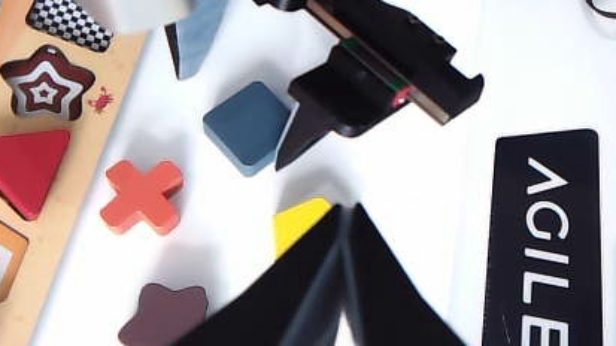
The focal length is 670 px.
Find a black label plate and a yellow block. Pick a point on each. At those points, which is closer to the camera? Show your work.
Black label plate: pixel (542, 343), depth ≈ 44.9 cm
Yellow block: pixel (293, 222), depth ≈ 37.7 cm
Depths: 37.7 < 44.9
Closer: yellow block
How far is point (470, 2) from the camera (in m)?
0.508
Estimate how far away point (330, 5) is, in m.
0.238
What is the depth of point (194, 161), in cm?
39.9
